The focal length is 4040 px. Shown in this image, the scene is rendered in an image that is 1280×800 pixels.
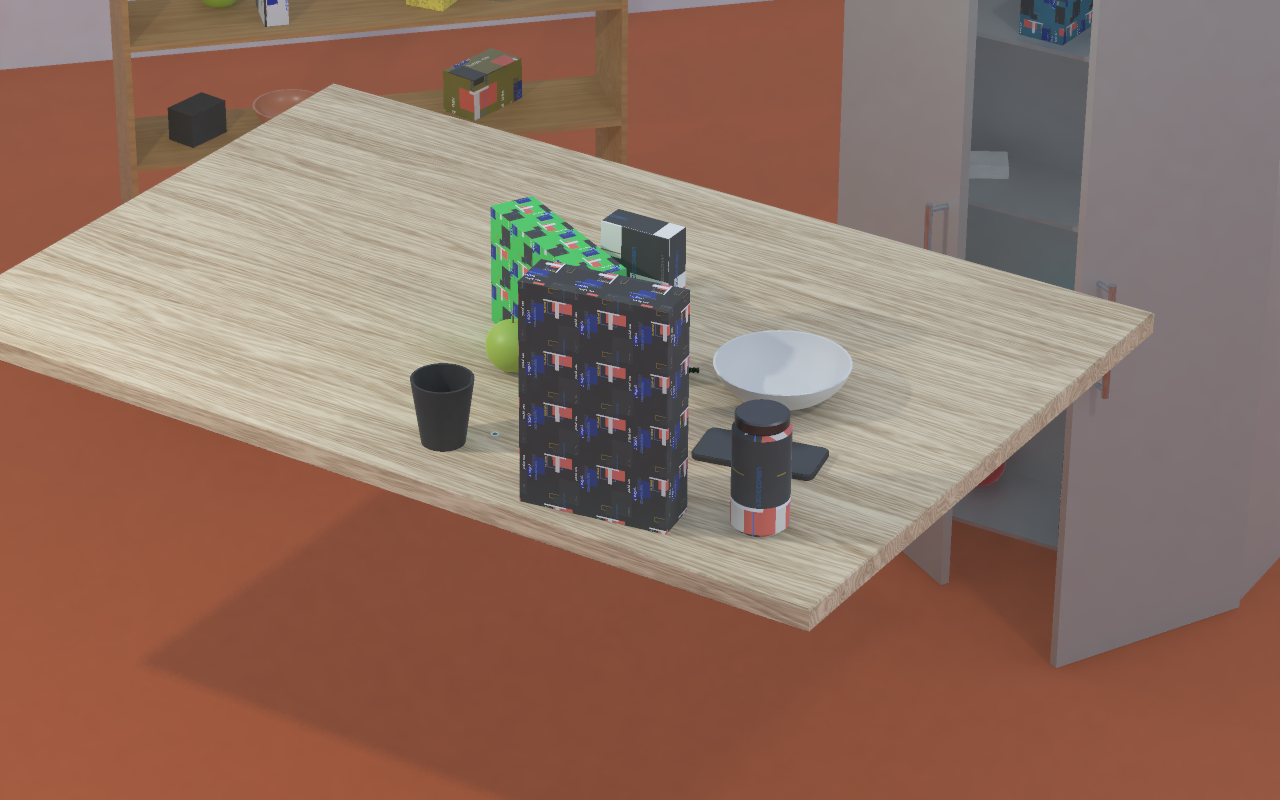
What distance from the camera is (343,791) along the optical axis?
17.541 ft

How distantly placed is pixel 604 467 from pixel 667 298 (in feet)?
0.731

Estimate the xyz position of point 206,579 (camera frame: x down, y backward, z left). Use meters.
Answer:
(0.258, -5.820, 0.624)

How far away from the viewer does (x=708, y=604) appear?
5.769 m

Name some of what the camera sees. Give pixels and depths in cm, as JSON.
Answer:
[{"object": "cup", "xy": [442, 404], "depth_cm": 465.3}, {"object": "box", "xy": [603, 395], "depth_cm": 447.9}]

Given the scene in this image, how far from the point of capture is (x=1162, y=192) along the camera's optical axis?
17.523 ft

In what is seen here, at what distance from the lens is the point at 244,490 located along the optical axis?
238.06 inches

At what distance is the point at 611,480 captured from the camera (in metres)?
4.526

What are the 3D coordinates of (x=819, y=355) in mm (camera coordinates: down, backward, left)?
(-53, -4855, -216)

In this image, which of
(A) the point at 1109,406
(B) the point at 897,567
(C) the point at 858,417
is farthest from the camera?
(B) the point at 897,567

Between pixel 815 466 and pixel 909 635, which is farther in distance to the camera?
pixel 909 635

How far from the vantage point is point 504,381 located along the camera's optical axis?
15.897 ft

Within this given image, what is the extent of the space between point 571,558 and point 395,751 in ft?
1.830

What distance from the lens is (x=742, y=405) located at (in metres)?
4.493

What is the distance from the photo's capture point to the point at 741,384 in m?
4.827

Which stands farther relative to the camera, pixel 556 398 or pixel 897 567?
pixel 897 567

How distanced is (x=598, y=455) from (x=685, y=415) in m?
0.107

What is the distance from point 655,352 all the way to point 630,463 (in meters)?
0.149
